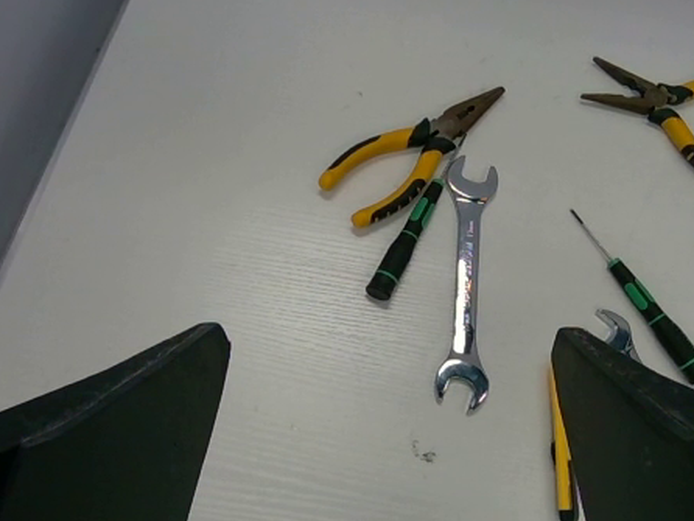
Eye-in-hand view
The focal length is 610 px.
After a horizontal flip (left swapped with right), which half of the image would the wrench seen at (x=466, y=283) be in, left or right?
Left
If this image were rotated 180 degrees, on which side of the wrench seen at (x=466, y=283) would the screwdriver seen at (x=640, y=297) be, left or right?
Left
